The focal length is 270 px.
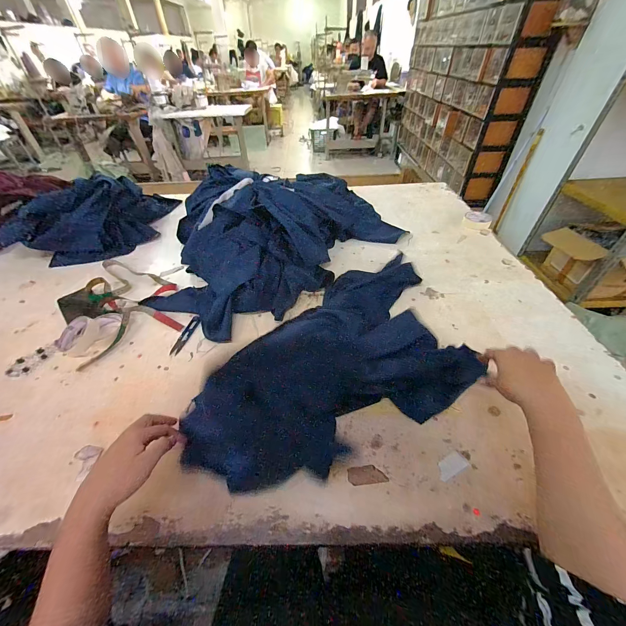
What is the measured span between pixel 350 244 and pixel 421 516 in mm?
678

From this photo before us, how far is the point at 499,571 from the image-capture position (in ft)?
0.984

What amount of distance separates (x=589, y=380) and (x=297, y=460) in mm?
530

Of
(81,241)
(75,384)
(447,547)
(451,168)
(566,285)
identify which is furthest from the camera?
(451,168)

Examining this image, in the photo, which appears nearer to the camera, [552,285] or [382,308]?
[382,308]

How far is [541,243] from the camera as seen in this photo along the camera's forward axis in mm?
1582

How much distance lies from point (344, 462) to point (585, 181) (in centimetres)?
178.3

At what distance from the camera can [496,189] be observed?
75.88 inches

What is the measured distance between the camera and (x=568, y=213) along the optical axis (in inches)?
55.88

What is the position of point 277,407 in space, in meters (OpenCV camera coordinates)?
(-0.058, 0.155, 0.449)

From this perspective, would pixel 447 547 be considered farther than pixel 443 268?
No

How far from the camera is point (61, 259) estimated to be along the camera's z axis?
32.39 inches

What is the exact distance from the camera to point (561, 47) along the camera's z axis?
4.685 feet

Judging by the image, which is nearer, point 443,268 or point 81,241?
point 443,268

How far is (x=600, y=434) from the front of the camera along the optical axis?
1.368 ft

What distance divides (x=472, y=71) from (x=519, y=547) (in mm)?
2585

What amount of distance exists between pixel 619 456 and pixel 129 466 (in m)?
0.665

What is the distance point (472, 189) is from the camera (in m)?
2.111

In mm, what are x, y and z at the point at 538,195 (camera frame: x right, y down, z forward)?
(1303, -679, 1579)

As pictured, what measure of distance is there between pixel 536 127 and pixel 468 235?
1421 mm

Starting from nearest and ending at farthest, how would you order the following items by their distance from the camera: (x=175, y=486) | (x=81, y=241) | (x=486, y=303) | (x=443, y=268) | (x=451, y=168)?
(x=175, y=486) < (x=486, y=303) < (x=443, y=268) < (x=81, y=241) < (x=451, y=168)

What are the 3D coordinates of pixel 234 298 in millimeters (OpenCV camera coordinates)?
(-185, -35, 641)

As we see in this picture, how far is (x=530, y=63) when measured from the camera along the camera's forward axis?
4.998 ft
